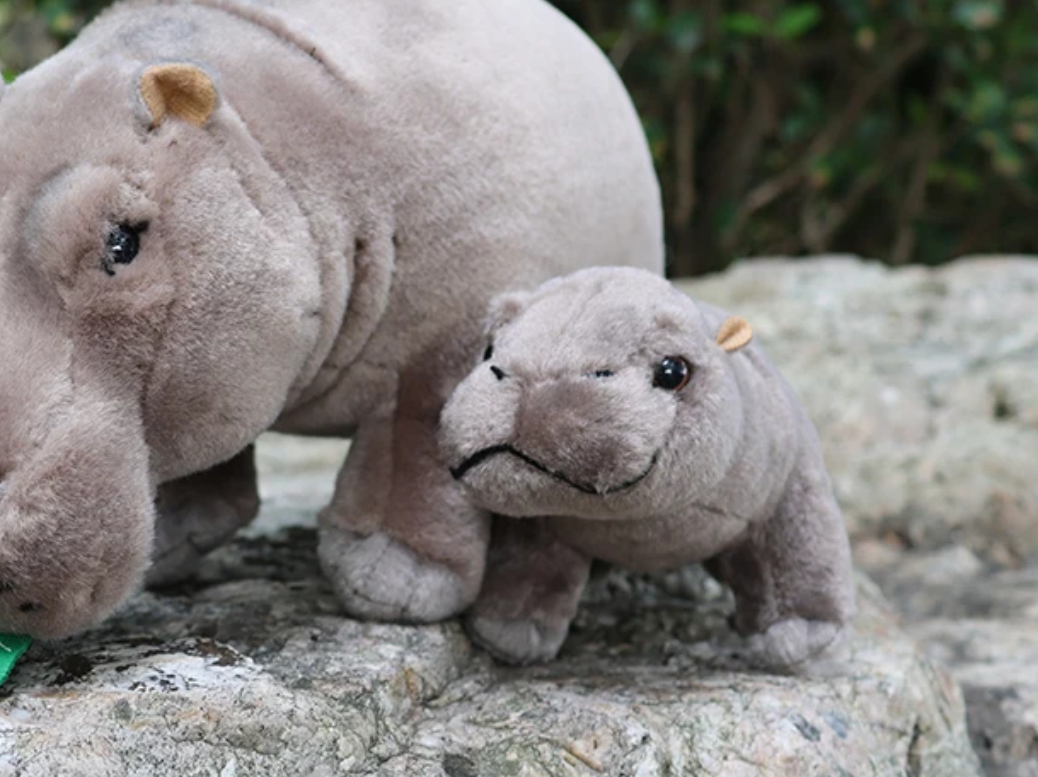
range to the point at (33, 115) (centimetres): 61.4
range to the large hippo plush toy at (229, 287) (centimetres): 59.6
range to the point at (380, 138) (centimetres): 65.0
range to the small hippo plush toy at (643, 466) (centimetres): 59.2
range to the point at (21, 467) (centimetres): 56.9
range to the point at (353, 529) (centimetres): 68.0
